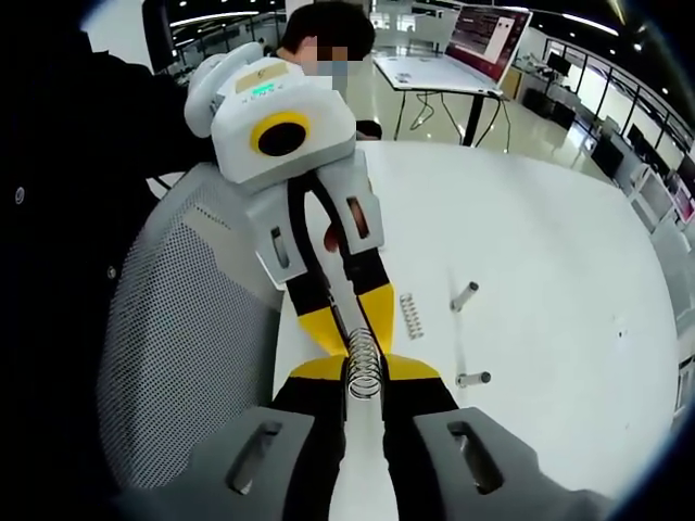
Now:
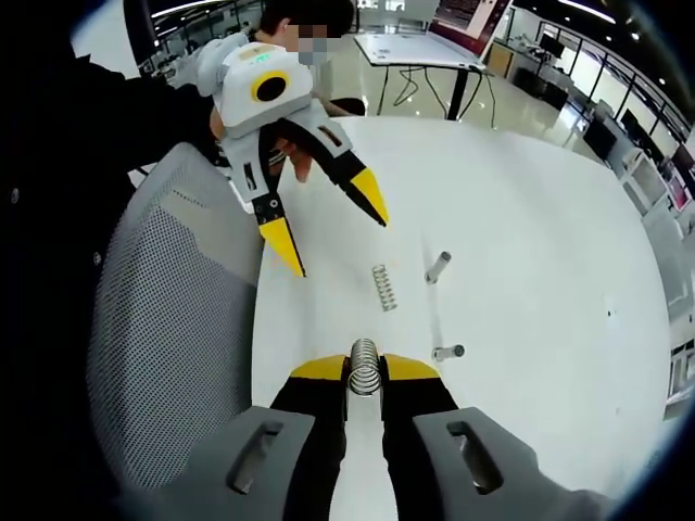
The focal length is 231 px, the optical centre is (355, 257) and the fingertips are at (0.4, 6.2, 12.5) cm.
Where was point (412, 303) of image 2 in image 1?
[437, 331]
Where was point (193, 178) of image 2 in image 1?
[218, 198]
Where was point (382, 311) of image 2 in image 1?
[409, 339]
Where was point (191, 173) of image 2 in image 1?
[216, 192]
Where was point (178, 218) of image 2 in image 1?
[201, 236]
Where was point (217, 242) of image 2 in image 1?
[240, 264]
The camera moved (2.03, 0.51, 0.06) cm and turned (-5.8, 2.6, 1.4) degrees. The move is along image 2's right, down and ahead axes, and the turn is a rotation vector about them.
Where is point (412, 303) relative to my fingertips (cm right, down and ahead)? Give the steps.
Match in image 1: (437, 331)
Lens distortion: too large to triangulate
Estimated depth ≈ 25.4 cm
Right of the camera ≈ 6.4 cm
Down from the camera ≈ 5.3 cm
From the fingertips = (right, down, depth) - fingertips = (6.4, 5.3, 25.4) - (0.4, 6.2, 12.5) = (6.0, -0.9, 12.9) cm
If I closed now, would that point be between the fingertips? no
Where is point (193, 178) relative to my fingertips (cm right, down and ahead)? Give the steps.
Match in image 1: (218, 198)
Lens distortion: too large to triangulate
Estimated depth ≈ 20.6 cm
Right of the camera ≈ -18.6 cm
Down from the camera ≈ -9.1 cm
From the fingertips = (right, down, depth) - fingertips = (-18.6, -9.1, 20.6) - (0.4, 6.2, 12.5) = (-19.0, -15.3, 8.1) cm
If I closed now, would that point be between the fingertips? no
